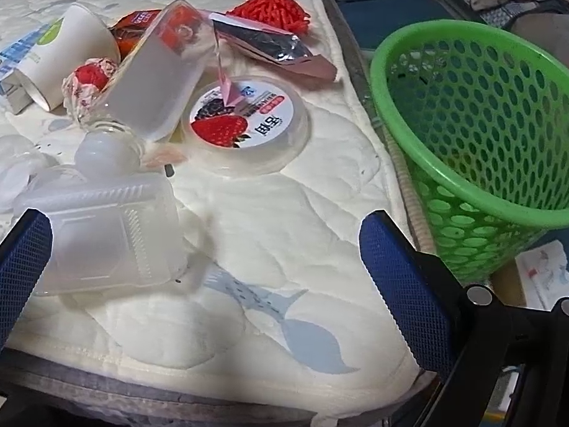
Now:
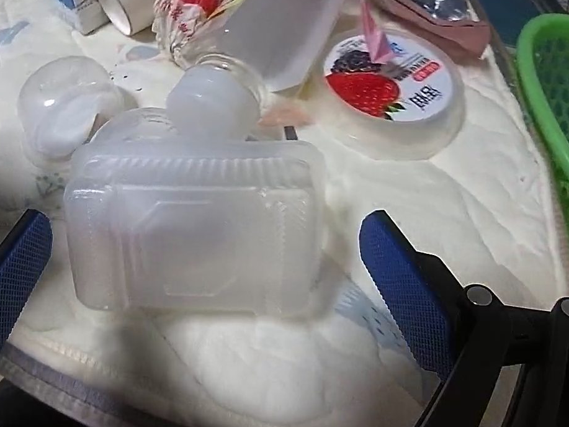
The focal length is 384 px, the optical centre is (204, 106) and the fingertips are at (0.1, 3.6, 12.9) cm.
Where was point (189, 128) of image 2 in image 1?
[92, 176]
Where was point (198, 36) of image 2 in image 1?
[93, 107]
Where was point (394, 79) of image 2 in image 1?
[243, 116]
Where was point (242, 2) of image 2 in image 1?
[119, 80]
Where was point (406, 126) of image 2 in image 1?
[254, 150]
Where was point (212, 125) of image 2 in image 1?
[102, 171]
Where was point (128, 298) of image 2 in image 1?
[58, 288]
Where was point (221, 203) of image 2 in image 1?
[100, 215]
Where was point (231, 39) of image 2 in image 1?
[113, 109]
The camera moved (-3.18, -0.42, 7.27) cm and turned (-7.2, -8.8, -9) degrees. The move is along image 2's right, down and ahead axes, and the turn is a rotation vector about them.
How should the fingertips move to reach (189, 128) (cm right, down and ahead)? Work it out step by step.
Same point in image 1: (92, 176)
Lens distortion: too large to triangulate
Depth ≈ 17.2 cm
Right of the camera = (x − centre x) × depth / focal length = (189 − 204) × 17.2 / 384 = -0.7 cm
Down from the camera = (y − centre y) × depth / focal length = (128 − 106) × 17.2 / 384 = 1.0 cm
Offset = (right, down, depth) − fingertips = (-0.7, 1.0, 17.2) − (0.1, 3.6, 12.9) = (-0.8, -2.6, 4.3) cm
Is that point where the fingertips would close? no
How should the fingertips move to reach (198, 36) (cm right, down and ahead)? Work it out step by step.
Same point in image 1: (93, 107)
Lens distortion: too large to triangulate
Depth ≈ 19.2 cm
Right of the camera = (x − centre x) × depth / focal length = (198 − 204) × 19.2 / 384 = -0.3 cm
Down from the camera = (y − centre y) × depth / focal length = (36 − 106) × 19.2 / 384 = -3.5 cm
Offset = (right, down, depth) − fingertips = (-0.3, -3.5, 19.2) − (0.1, 3.6, 12.9) = (-0.4, -7.1, 6.3) cm
Is that point where the fingertips would close? no
